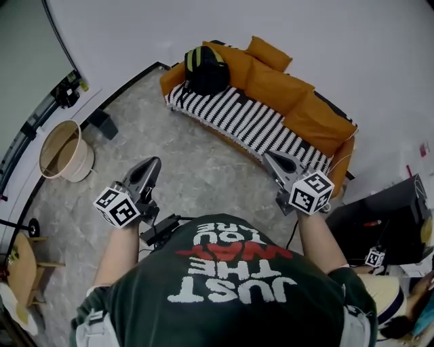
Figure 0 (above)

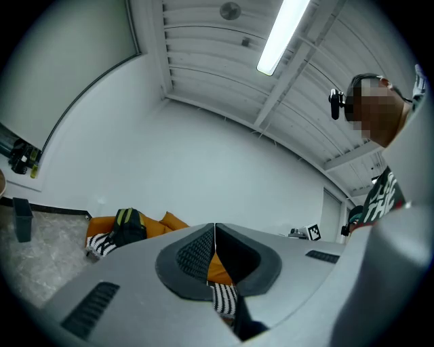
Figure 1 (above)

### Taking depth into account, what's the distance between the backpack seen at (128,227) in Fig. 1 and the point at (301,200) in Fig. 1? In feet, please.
8.2 feet

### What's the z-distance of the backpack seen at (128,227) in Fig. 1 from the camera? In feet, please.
2.3 feet

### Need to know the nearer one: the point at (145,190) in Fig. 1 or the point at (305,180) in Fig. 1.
The point at (145,190) in Fig. 1

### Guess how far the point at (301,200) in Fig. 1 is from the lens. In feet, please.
4.9 feet

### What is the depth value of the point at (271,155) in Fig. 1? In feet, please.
5.3 feet

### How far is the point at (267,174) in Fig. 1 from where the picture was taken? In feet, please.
5.0 feet

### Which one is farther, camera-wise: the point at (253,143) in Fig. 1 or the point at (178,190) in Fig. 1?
The point at (253,143) in Fig. 1

